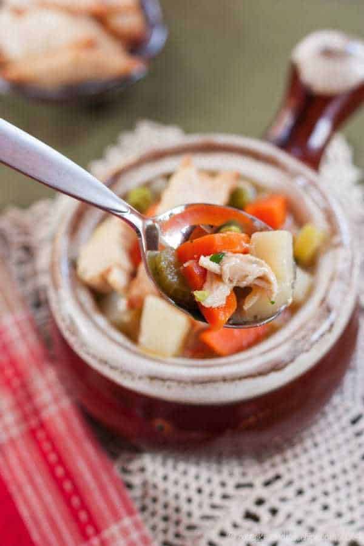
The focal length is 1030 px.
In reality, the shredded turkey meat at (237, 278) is 2cm wide.
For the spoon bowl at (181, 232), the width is 4cm.
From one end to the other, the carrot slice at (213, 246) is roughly 3cm.
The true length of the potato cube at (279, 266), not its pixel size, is 3cm.
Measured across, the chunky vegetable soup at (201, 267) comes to 9cm.
